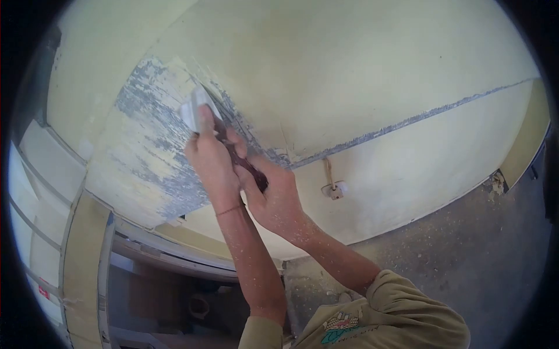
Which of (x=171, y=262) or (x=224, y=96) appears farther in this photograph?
(x=171, y=262)

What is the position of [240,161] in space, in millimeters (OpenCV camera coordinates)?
(-59, -22, 239)

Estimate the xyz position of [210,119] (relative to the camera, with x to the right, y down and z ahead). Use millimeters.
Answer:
(-95, -75, 210)

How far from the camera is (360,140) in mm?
311

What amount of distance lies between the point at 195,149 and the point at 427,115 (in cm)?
41.3

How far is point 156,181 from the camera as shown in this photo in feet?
1.15

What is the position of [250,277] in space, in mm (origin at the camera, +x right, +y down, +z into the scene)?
(-52, 157, 246)

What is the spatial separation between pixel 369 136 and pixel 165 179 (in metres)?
0.44

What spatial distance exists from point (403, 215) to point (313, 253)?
3.625 feet

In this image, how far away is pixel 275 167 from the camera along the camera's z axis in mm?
229

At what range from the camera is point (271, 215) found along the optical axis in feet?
0.73

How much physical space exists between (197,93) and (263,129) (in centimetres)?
12.0

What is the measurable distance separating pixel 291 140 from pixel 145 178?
1.164 ft

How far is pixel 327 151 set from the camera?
1.089 feet

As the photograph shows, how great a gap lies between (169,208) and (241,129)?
0.38 metres

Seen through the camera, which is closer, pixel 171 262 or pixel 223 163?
pixel 223 163

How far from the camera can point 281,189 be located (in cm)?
22.3

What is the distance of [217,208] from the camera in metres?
0.21

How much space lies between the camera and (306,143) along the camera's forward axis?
0.31 metres

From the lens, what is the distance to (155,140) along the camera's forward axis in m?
0.26
